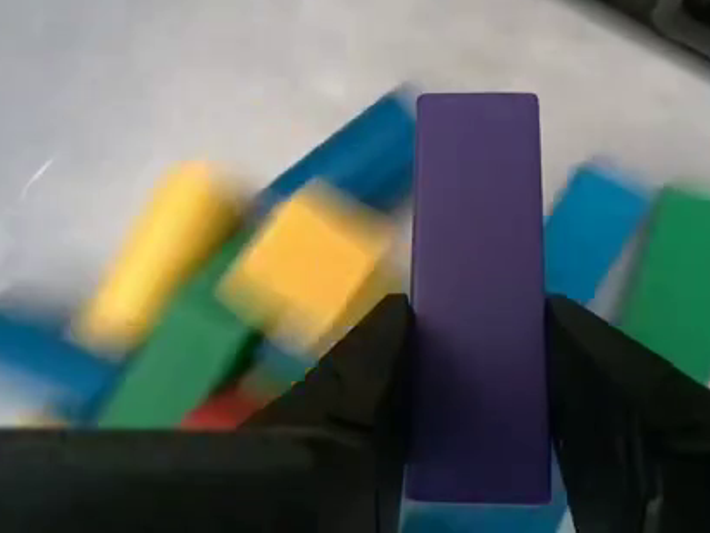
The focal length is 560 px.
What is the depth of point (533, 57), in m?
0.21
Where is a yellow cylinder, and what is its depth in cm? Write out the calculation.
Position in the image: (192, 213)
Edges: (84, 342), (217, 181)
Span in the image = √((217 − 84)² + (342 − 181)²) = 209 px
Real span ≈ 6.8 cm
Depth = focal length × real span / span in the image = 560 × 6.8 / 209 = 18.2 cm
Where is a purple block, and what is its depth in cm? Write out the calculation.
Position in the image: (479, 447)
Edges: (412, 298), (543, 298)
Span in the image = 543 − 412 = 131 px
Real span ≈ 2.2 cm
Depth = focal length × real span / span in the image = 560 × 2.2 / 131 = 9.4 cm
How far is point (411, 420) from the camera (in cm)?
9.1
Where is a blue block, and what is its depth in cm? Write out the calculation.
Position in the image: (361, 161)
Edges: (323, 144), (370, 206)
Span in the image = √((370 − 323)² + (206 − 144)²) = 78 px
Real span ≈ 2.7 cm
Depth = focal length × real span / span in the image = 560 × 2.7 / 78 = 19.4 cm
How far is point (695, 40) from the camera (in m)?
0.20
